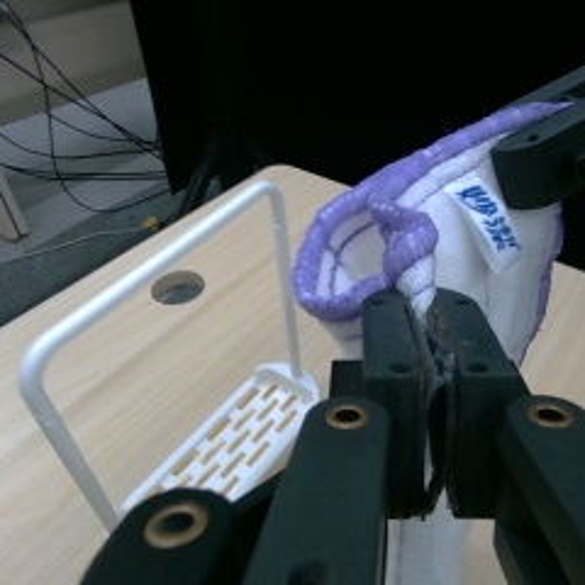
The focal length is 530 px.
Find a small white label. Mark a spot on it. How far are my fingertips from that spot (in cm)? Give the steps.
Where the fingertips would meet: pixel (421, 322), depth ≈ 11.2 cm
Small white label: pixel (481, 205), depth ≈ 14.6 cm
Forward = object depth − fingertip depth = 14.6 − 11.2 = 3.4 cm
Right of the fingertips ≈ 2.0 cm
Down from the fingertips ≈ -3.0 cm
Total distance = √(forward² + right² + down²) = √(3.4² + 2.0² + (-3.0)²) = 5.0 cm
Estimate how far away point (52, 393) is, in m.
0.403
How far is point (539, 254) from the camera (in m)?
0.158
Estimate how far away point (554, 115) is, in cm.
14.7
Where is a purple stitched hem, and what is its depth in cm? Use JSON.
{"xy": [405, 225], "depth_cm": 13.2}
